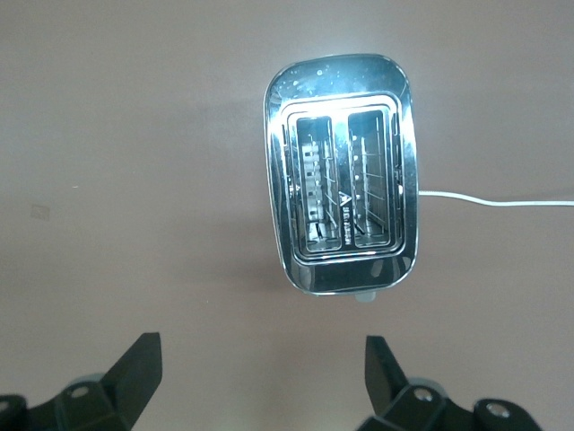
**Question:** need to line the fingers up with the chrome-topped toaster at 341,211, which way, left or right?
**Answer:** I'm going with right.

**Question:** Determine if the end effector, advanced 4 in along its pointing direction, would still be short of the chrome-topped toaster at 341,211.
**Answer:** Yes

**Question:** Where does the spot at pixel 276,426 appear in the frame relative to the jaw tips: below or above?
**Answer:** In the frame, the spot at pixel 276,426 is below the jaw tips.

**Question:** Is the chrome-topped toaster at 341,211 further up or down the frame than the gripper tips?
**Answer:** The chrome-topped toaster at 341,211 is further up in the frame.

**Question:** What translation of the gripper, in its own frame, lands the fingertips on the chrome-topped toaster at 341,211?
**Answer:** Move the gripper 2.6 in right, 1.6 in up and 8.1 in forward.

